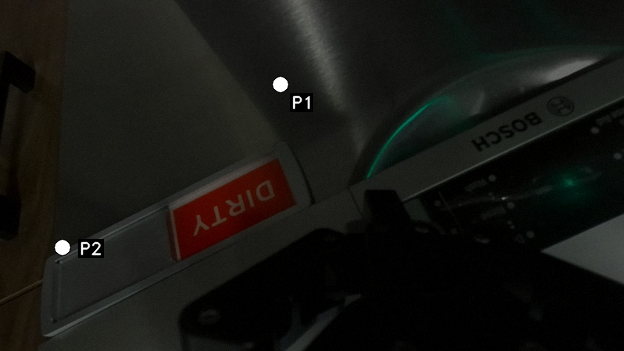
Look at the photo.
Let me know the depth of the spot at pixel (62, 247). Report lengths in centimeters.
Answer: 24.3 centimetres.
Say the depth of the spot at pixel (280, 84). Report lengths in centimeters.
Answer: 26.1 centimetres.
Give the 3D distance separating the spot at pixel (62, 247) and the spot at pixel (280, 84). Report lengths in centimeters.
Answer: 18.7 centimetres.
